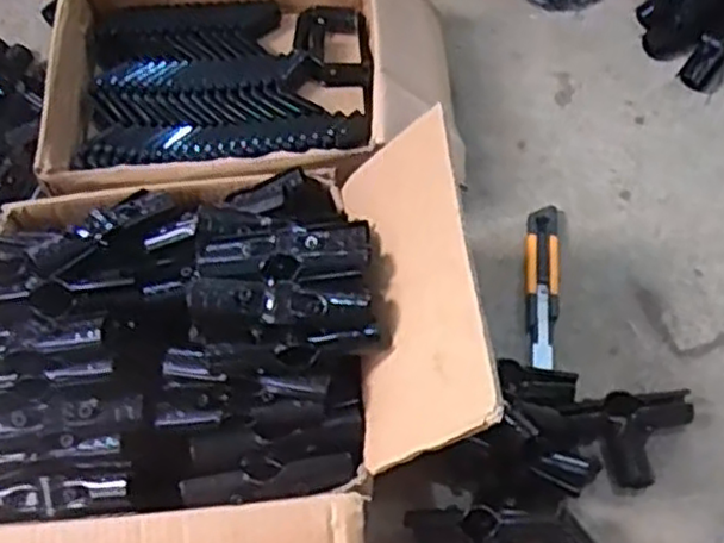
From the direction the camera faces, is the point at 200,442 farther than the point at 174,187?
No

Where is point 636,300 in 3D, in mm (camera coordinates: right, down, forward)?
(272, 29, 845)

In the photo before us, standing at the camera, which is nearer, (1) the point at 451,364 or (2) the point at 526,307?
(1) the point at 451,364

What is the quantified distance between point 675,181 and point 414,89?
0.297 meters

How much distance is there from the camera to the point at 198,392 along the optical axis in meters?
0.650

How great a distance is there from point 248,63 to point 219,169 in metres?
0.199

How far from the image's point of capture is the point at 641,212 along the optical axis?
0.893 m

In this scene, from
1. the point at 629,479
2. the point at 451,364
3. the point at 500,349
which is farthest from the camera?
the point at 500,349

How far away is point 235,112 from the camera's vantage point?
0.889m

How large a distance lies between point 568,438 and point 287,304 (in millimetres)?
298

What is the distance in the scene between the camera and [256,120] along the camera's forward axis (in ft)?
2.891

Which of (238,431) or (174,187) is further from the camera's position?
(174,187)

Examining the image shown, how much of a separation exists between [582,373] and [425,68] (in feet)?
1.184

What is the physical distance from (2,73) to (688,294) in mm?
776

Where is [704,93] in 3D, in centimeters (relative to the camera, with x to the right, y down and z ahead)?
(38.5, -20.0, 95.7)

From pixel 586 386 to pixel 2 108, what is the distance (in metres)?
0.685

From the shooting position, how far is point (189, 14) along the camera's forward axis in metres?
0.968

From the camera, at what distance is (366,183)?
28.76 inches

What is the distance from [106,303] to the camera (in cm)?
68.5

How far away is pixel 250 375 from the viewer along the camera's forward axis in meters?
0.646

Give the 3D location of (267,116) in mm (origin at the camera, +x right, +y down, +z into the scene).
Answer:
(-98, -161, 883)

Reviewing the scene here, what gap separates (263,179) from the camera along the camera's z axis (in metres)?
0.765

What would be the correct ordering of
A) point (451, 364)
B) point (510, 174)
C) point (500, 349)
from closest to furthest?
point (451, 364) → point (500, 349) → point (510, 174)
